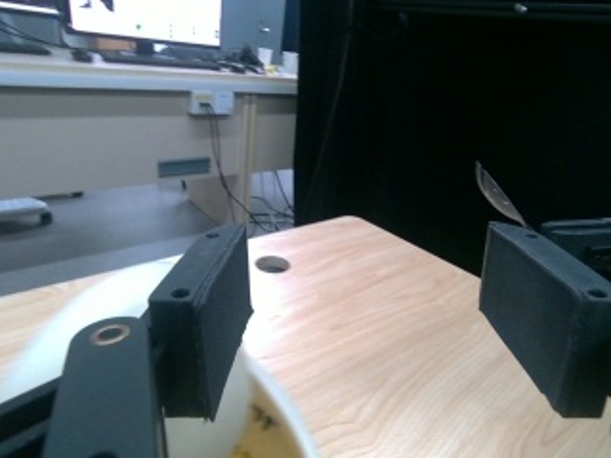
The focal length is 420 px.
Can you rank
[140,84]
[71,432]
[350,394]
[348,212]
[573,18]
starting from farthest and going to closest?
1. [348,212]
2. [140,84]
3. [573,18]
4. [350,394]
5. [71,432]

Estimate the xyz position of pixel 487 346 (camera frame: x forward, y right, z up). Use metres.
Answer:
(0.476, 0.214, -0.138)

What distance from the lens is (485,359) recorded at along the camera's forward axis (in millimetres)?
453

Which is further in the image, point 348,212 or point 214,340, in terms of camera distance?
point 348,212

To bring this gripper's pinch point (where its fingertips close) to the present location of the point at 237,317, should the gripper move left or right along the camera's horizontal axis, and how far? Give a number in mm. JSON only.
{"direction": "left", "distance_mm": 29}

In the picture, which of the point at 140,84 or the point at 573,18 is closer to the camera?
the point at 573,18

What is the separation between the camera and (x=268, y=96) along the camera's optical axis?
1734mm

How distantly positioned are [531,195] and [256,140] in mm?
1090

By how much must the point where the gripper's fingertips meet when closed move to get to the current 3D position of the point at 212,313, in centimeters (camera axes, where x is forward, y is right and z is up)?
(-3.7, -3.1, -0.8)

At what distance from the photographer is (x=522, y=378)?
1.412ft

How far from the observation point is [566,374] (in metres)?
0.070

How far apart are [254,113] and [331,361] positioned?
1460 mm

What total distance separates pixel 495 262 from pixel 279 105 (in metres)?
1.774

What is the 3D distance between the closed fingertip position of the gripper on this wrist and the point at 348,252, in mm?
541

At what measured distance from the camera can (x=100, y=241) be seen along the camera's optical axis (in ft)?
5.830

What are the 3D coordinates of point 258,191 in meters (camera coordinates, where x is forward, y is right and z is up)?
(2.078, -0.231, 0.185)

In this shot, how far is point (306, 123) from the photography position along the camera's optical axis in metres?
1.576

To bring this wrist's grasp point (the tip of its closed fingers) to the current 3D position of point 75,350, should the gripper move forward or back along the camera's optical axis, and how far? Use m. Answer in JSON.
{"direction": "back", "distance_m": 0.051}

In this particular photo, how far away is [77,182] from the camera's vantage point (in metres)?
1.437

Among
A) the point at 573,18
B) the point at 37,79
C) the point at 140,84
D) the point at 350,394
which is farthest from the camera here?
the point at 140,84

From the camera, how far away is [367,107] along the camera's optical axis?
1.605 m

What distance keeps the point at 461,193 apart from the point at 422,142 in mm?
246

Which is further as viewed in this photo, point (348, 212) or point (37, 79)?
point (348, 212)

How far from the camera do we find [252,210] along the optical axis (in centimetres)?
200.8

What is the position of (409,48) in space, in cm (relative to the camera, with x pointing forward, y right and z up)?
(149.1, 37.9, 65.8)

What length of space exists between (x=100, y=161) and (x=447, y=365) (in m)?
1.381

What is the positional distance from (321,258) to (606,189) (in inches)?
34.81
